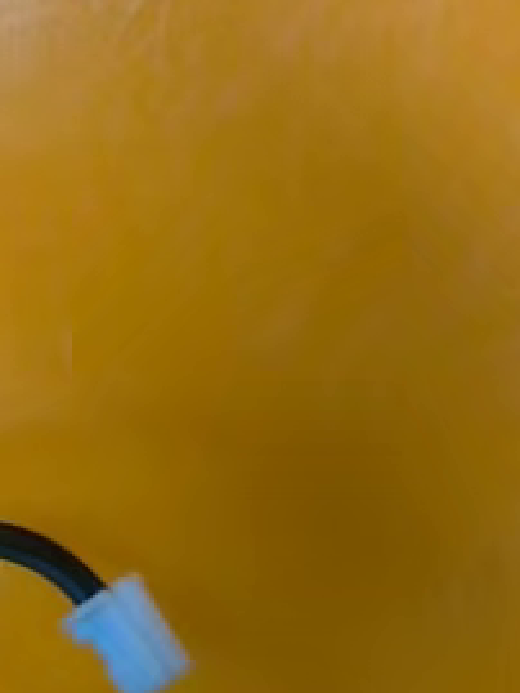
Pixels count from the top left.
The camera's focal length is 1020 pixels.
Q1. What distance is there between the spot at pixel (307, 21) and the spot at pixel (323, 233) in meters? Number only.
A1. 0.015

Q2. How far would I have to move to get from the spot at pixel (184, 511) to the spot at pixel (250, 658) in a straight line in meters? Number only.
A2. 0.016

Q3. How far is the spot at pixel (250, 658) from me, looking through this camera in meters? Number only.
A3. 0.090

Q4. depth from camera for the spot at pixel (307, 21)
[meters] Number only.
A4. 0.080

